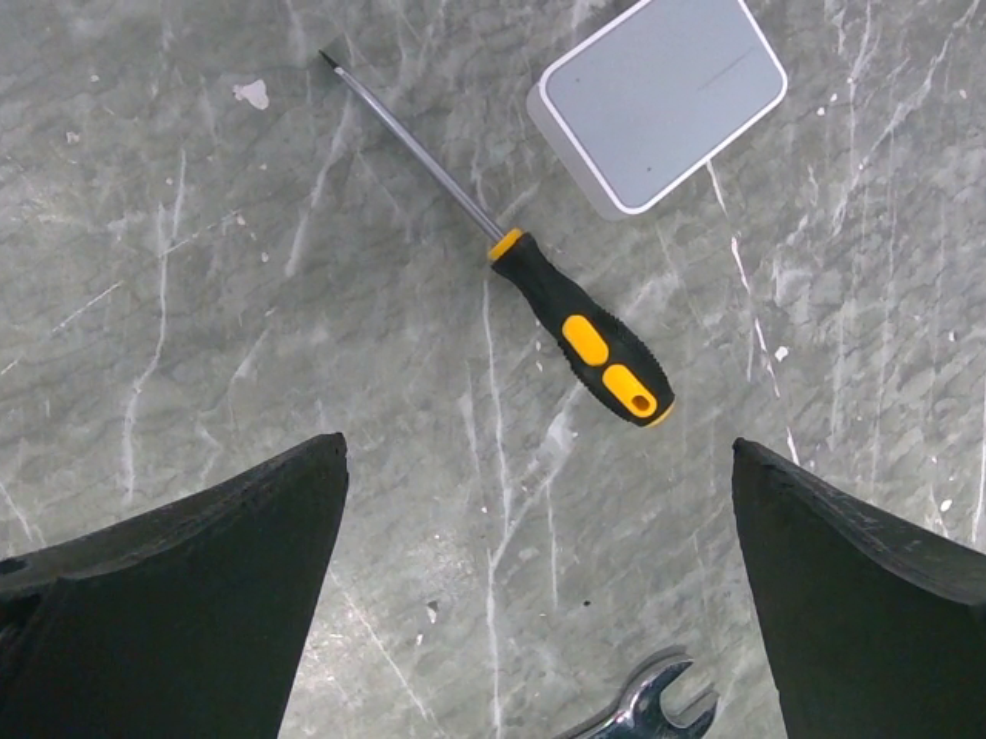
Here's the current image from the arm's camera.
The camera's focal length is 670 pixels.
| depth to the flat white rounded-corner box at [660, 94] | 28 cm. |
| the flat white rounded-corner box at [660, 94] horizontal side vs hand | Right. |
